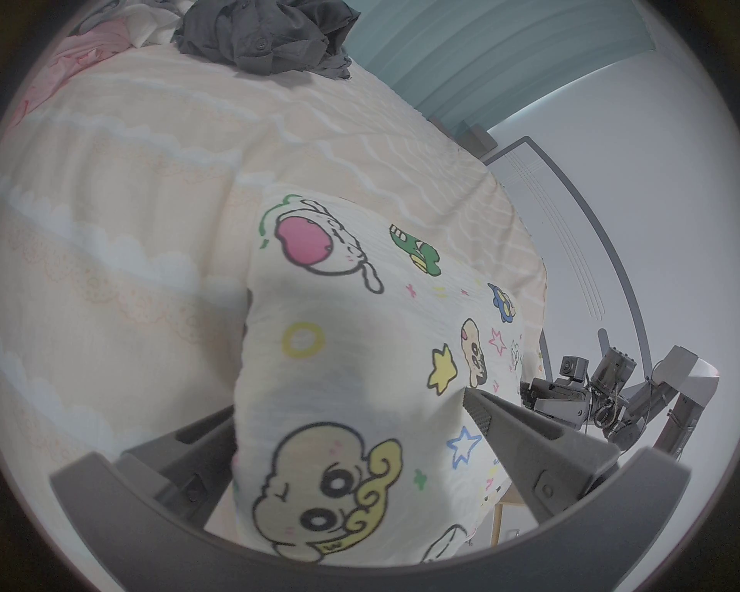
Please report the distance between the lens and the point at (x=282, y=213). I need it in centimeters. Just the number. 7.8
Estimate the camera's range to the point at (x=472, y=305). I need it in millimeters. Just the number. 139
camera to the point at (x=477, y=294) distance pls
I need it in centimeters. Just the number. 15.1
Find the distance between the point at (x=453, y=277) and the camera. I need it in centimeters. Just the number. 13.9
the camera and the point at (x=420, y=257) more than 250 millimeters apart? no
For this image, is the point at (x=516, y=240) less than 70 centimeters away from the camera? yes
